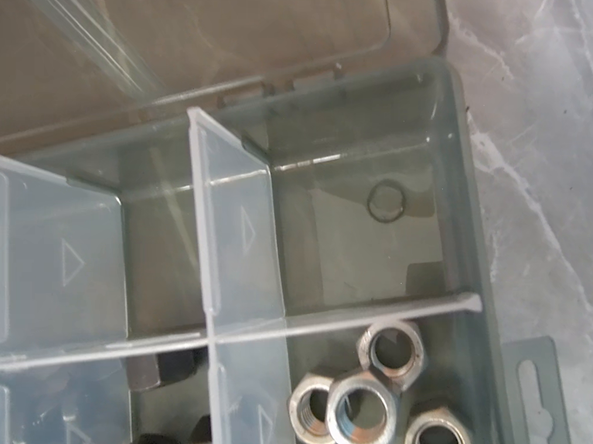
lens-to-spot at x=292, y=145 distance:
15.6 cm.
3D distance between the spot at x=6, y=202 and the spot at x=292, y=145:
9.5 cm.
the spot at x=499, y=386 or the spot at x=252, y=166 in front:
The spot at x=499, y=386.
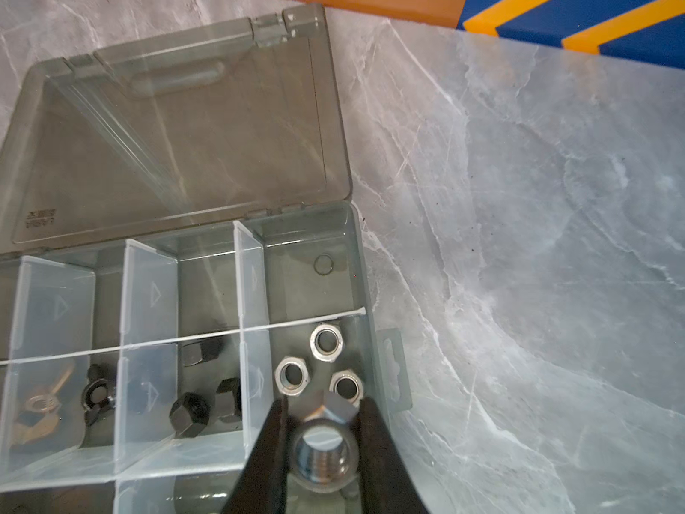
lens-to-spot at x=259, y=384 distance:
17.8 cm.
3D distance between the spot at x=193, y=37 and the spot at x=382, y=404:
33.9 cm.
the spot at x=382, y=404 or the spot at x=193, y=37 in front:
The spot at x=382, y=404.
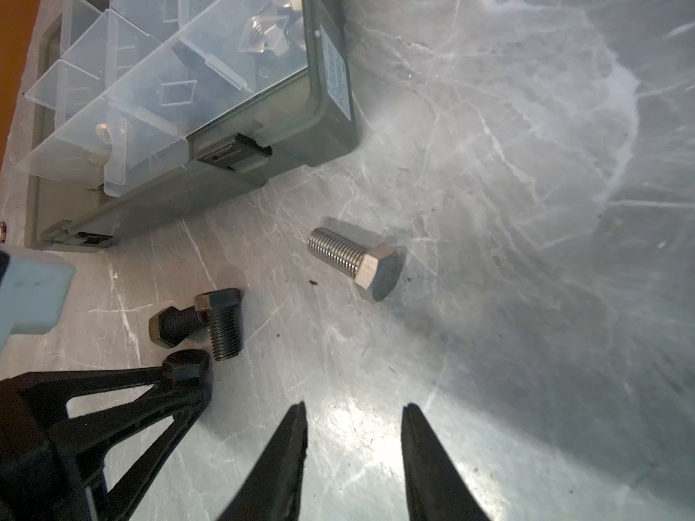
lens-to-spot at x=676, y=407 distance:
9.8 cm.
3D distance between the spot at x=228, y=484 and the spot at x=676, y=407:
22.5 cm.
the spot at x=228, y=484 or the spot at x=520, y=109 in front:
The spot at x=520, y=109.
